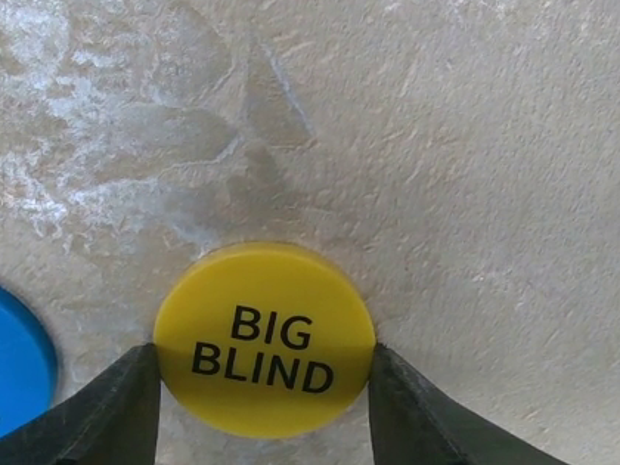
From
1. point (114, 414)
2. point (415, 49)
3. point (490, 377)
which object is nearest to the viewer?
point (114, 414)

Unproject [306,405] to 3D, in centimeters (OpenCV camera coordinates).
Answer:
(-0.1, 4.0, 14.8)

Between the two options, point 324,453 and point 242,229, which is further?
point 324,453

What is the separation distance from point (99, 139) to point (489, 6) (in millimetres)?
79

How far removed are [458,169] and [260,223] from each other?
0.139ft

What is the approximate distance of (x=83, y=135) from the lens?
12.9cm

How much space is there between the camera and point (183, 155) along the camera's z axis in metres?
0.131

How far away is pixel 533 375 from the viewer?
0.154 metres

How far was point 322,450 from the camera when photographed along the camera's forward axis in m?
0.161

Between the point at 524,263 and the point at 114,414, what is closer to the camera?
the point at 114,414

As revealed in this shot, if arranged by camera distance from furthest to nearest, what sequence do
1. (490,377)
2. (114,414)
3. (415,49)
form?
(490,377), (415,49), (114,414)

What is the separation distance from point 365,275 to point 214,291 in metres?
0.033

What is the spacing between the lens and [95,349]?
14.8cm

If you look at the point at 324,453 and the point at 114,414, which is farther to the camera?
the point at 324,453

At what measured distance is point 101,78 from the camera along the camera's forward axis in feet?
0.412

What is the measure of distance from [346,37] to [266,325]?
0.061 meters

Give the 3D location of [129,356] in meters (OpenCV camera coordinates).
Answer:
(-0.038, 0.026, 0.130)

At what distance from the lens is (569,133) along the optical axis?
13.2 cm

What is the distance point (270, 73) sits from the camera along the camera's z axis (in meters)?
0.126

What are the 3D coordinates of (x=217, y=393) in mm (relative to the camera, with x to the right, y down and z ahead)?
(-22, 37, 145)

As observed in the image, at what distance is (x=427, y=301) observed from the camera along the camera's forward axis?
0.478ft
